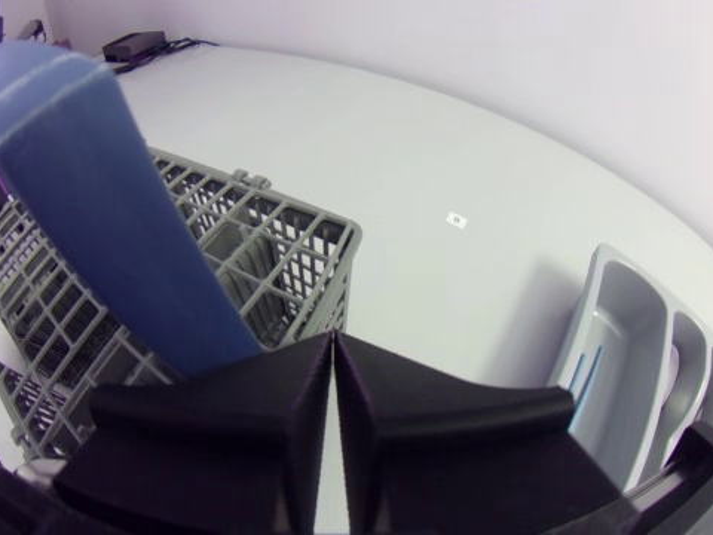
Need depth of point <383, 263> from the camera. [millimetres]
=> 268 millimetres
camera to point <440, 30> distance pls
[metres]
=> 0.407 metres
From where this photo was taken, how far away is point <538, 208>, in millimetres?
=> 320 millimetres
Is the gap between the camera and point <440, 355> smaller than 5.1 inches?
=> no
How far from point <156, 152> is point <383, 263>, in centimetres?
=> 18.4 centimetres
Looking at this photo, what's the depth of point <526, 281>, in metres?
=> 0.263 metres
